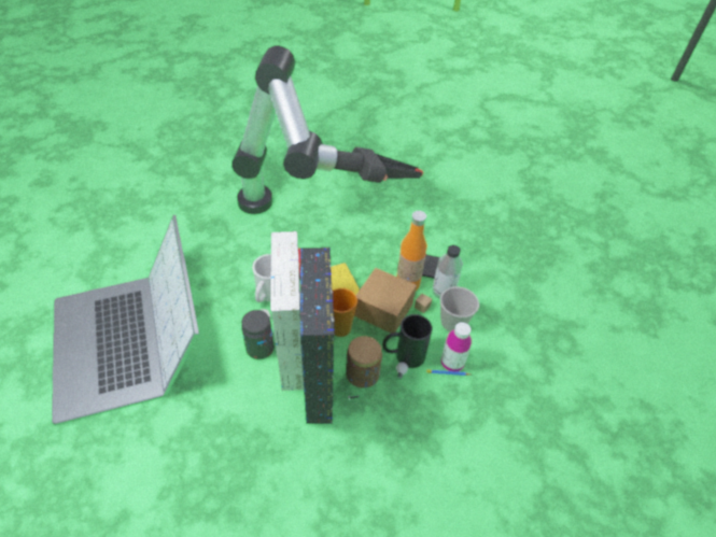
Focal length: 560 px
Give me the depth of the jar seen at [363, 362]. Answer in inches. Answer: about 44.9 inches
Give me the depth of the mug seen at [408, 345]. Answer in inches. Answer: about 46.9 inches
Give me the depth of the bottle seen at [457, 348]. Answer in inches. Answer: about 46.6 inches
Give me the depth of the spot at pixel [546, 284]. Answer in inches. Answer: about 56.3 inches
Give me the depth of the spot at pixel [579, 479]. Answer in inches. Answer: about 43.7 inches
Give me the depth of the cup seen at [344, 319]. Answer in inches. Answer: about 48.5 inches
Which object lies further away from the lens, the spot at pixel [153, 38] or the spot at pixel [277, 347]? Answer: the spot at pixel [153, 38]
